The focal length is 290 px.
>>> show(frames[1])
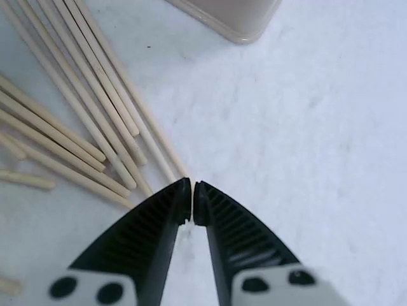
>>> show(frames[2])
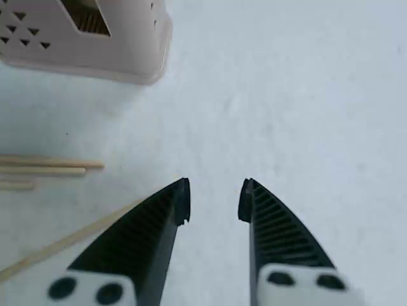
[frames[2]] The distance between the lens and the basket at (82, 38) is 199mm.
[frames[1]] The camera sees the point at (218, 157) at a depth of 191mm.
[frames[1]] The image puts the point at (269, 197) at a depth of 192mm.
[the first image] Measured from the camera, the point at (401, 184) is 210mm away.
